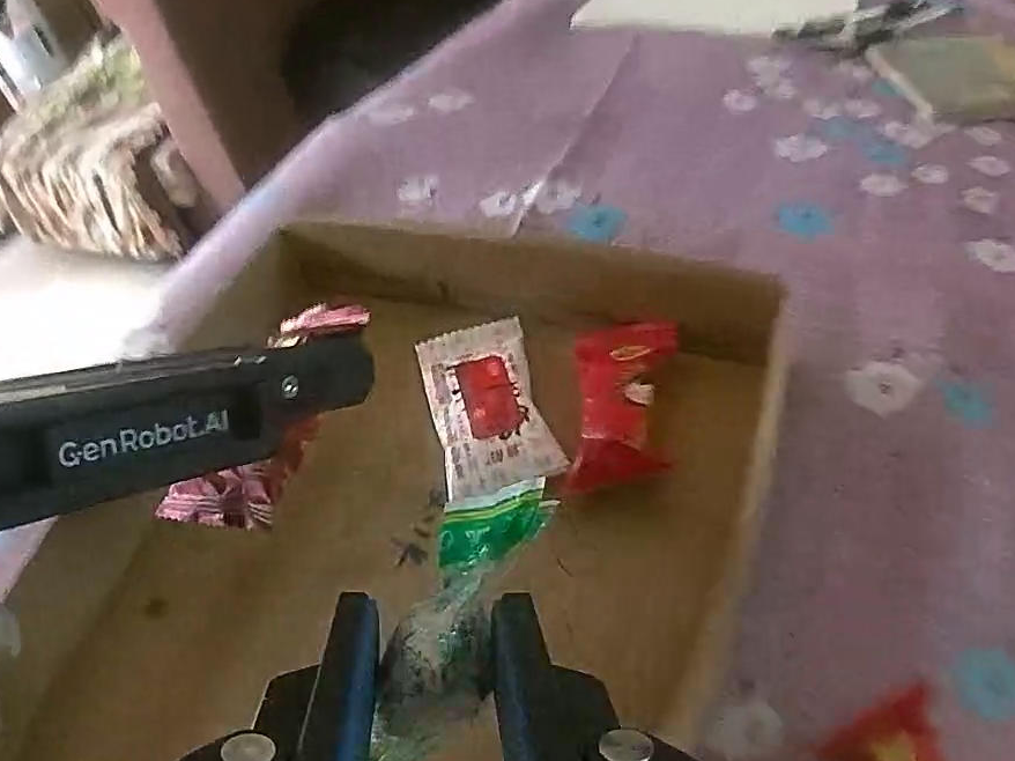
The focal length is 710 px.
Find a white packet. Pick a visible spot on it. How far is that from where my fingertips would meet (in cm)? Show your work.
Where the fingertips would meet: pixel (434, 625), depth ~ 12.9 cm
White packet: pixel (491, 409), depth ~ 22.9 cm
Forward = object depth - fingertip depth = 22.9 - 12.9 = 10.0 cm
Right of the fingertips ~ 1.9 cm
Down from the fingertips ~ -4.3 cm
Distance = sqrt(forward**2 + right**2 + down**2) = sqrt(10.0**2 + 1.9**2 + (-4.3)**2) = 11.0 cm
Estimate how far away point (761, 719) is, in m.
0.161
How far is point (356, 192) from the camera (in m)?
0.346
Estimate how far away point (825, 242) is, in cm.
24.7
